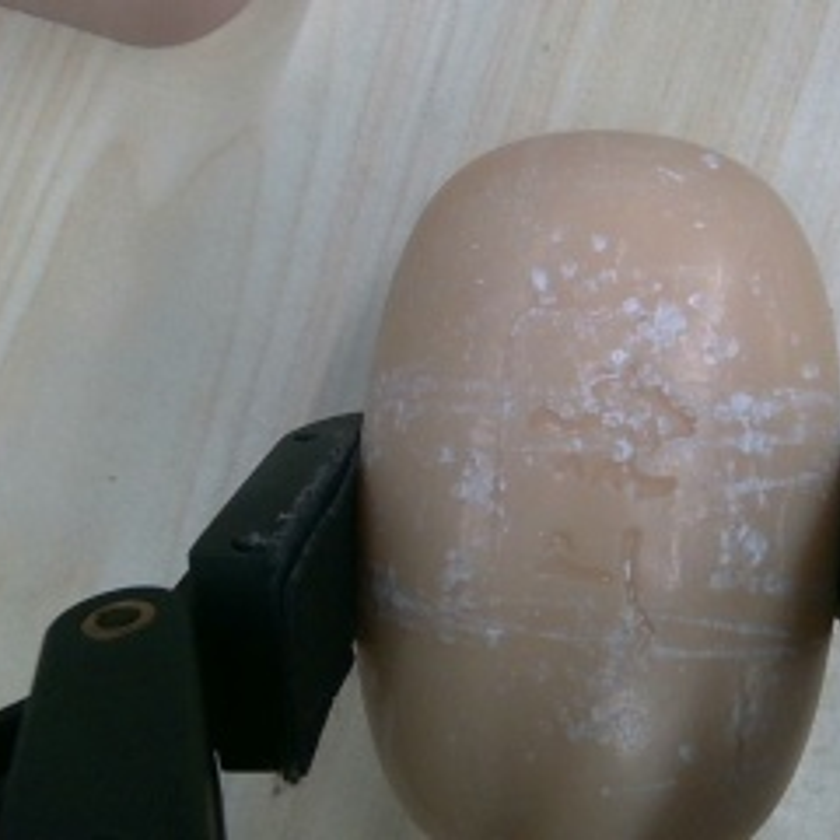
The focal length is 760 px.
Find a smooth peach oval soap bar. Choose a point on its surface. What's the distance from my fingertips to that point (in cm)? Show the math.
Where the fingertips would meet: at (590, 470), depth ≈ 11.4 cm
Smooth peach oval soap bar: at (603, 414), depth ≈ 7.4 cm
Forward = object depth - fingertip depth = 7.4 - 11.4 = -4.0 cm
Right of the fingertips ≈ -0.2 cm
Down from the fingertips ≈ -0.8 cm
Straight-line distance = √(forward² + right² + down²) = √((-4.0)² + (-0.2)² + (-0.8)²) = 4.1 cm
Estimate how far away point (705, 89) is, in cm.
13.1
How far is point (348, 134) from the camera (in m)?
0.131
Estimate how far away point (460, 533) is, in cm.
7.5
